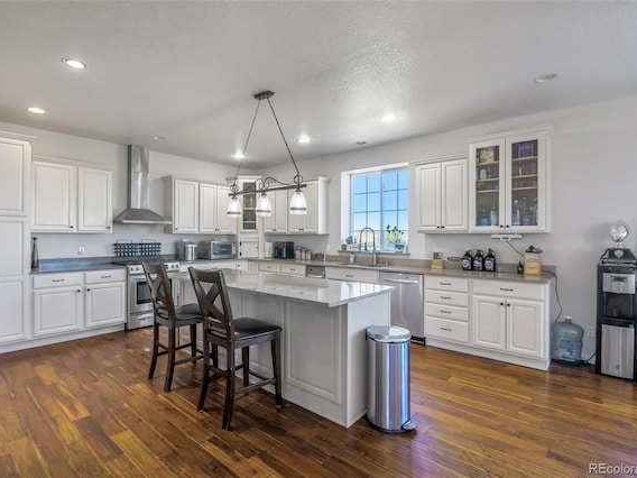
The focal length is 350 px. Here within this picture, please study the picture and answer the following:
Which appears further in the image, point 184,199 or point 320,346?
point 184,199

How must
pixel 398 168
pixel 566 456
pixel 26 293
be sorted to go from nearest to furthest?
pixel 566 456, pixel 26 293, pixel 398 168

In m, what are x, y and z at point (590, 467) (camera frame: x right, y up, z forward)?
(1.56, -1.31, 2.08)

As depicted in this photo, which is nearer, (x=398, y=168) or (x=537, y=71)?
(x=537, y=71)

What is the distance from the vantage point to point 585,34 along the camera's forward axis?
243 centimetres

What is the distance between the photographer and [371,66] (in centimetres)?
284

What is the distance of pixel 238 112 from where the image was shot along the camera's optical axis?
12.6 feet

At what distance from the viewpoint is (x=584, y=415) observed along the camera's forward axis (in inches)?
104

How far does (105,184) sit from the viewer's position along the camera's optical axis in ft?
15.7

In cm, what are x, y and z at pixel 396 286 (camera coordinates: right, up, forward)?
(98, -61, 448)

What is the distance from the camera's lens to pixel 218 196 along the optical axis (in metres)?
6.19

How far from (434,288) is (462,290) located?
0.32m

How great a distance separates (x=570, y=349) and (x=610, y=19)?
2997mm

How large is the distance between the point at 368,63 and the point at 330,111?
109 cm

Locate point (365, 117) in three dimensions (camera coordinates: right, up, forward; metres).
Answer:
(0.53, 1.40, 4.03)

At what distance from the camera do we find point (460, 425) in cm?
249

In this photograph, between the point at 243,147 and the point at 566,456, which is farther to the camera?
the point at 243,147

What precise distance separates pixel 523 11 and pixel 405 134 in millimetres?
2547

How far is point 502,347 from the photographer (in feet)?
12.2

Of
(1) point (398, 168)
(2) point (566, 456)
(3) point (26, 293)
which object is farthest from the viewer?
(1) point (398, 168)

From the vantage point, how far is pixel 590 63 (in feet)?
9.37

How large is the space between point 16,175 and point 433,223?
5.03 metres

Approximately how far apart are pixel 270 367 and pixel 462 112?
335 cm
